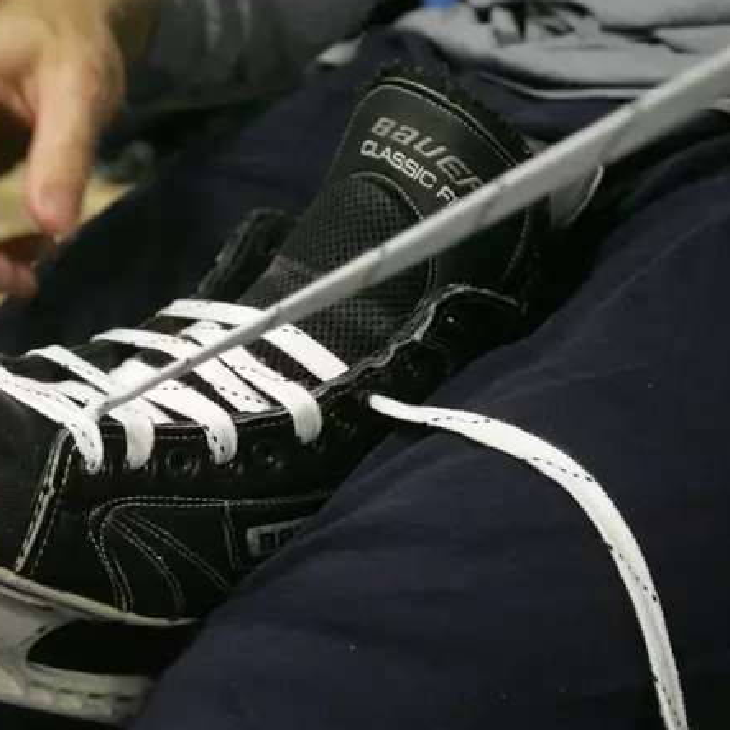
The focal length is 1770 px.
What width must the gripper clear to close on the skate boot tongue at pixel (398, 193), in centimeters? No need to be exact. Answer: 11 centimeters
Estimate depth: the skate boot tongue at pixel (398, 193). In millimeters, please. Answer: 842 millimeters
